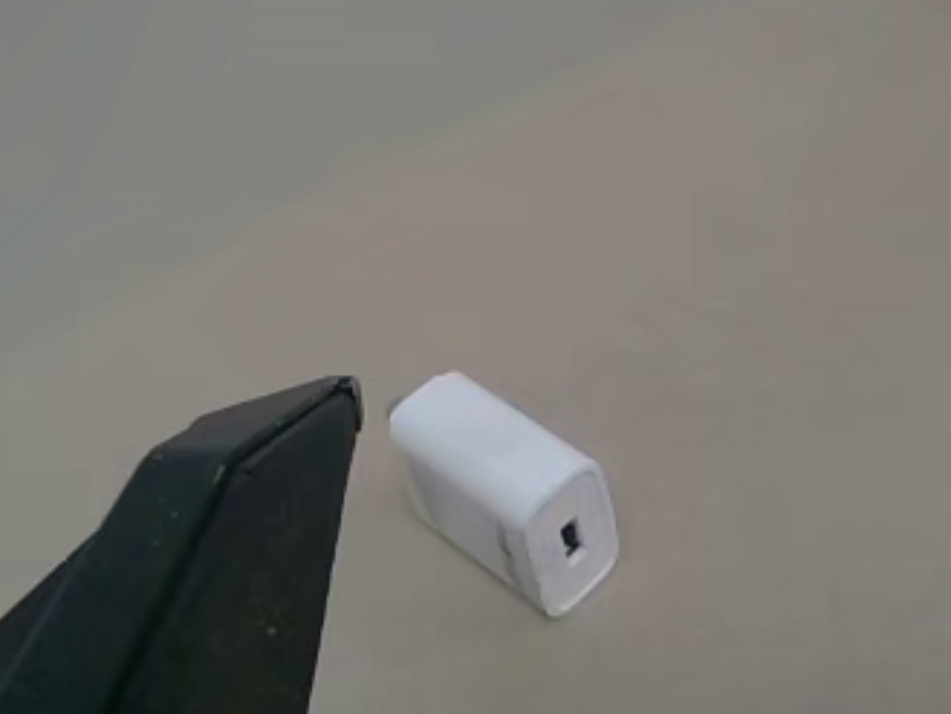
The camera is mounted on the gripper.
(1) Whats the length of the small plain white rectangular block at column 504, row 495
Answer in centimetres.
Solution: 5.4 cm
